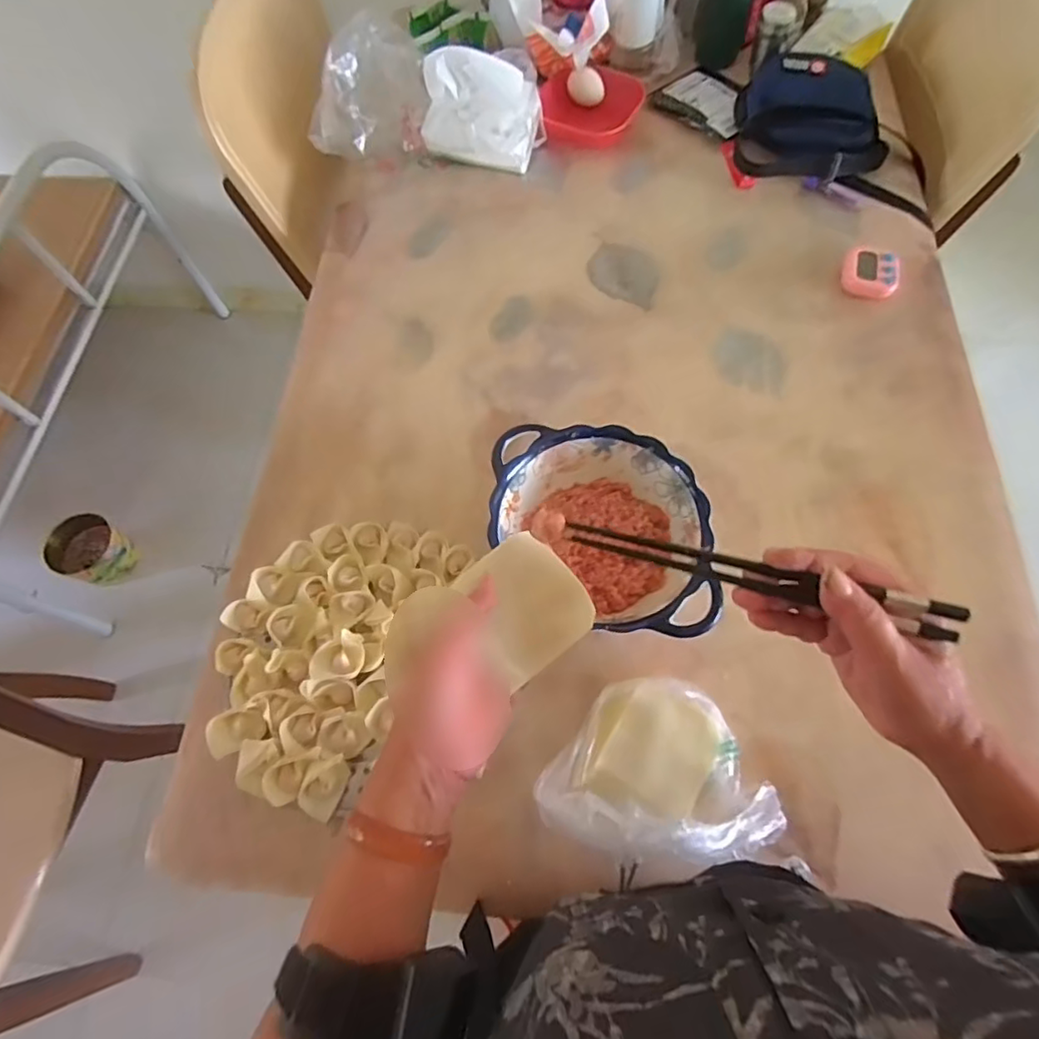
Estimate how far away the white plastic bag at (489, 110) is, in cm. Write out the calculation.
Edges: (478, 50), (478, 166)
Physical size ~ 15.7 cm
Size in the image = 166 - 50 = 116 px
Focal length ~ 600 px
Depth = focal length * physical size / size in the image = 600 * 15.7 / 116 = 81.2 cm
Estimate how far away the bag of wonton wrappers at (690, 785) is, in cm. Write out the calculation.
Edges: (534, 796), (779, 796)
Physical size ~ 20.0 cm
Size in the image = 779 - 534 = 245 px
Depth = focal length * physical size / size in the image = 600 * 20.0 / 245 = 49.0 cm
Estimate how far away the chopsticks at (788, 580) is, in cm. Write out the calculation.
Edges: (565, 524), (964, 622)
Physical size ~ 24.1 cm
Size in the image = sqrt((964 - 565)**2 + (622 - 524)**2) = 411 px
Depth = focal length * physical size / size in the image = 600 * 24.1 / 411 = 35.2 cm
